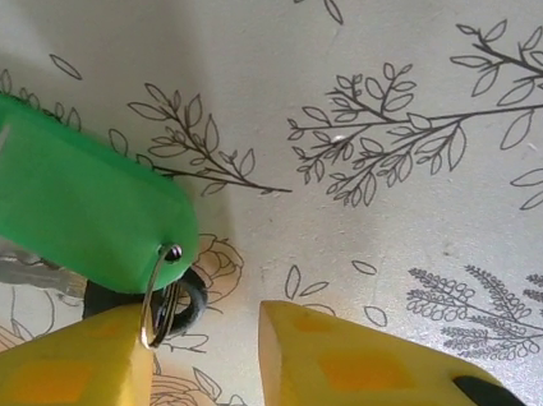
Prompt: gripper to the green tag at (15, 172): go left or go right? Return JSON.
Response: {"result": "left"}

